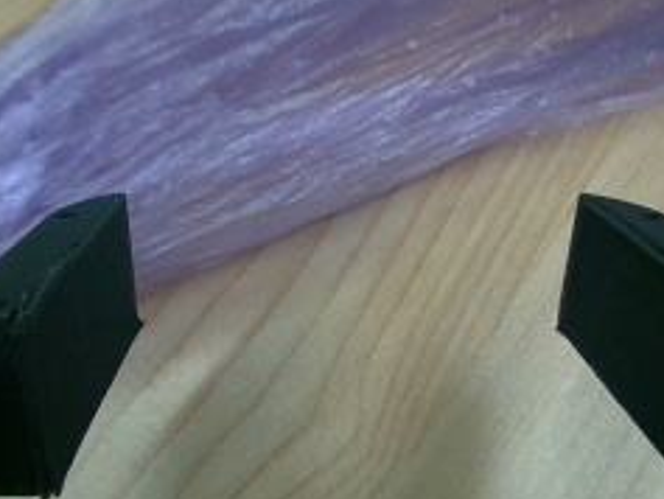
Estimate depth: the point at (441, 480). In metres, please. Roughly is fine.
0.12 metres

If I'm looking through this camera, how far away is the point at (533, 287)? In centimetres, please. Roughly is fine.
14 centimetres

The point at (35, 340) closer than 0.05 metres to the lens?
No

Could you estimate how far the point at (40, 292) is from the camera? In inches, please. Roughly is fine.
3 inches

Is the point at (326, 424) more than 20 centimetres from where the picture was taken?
No

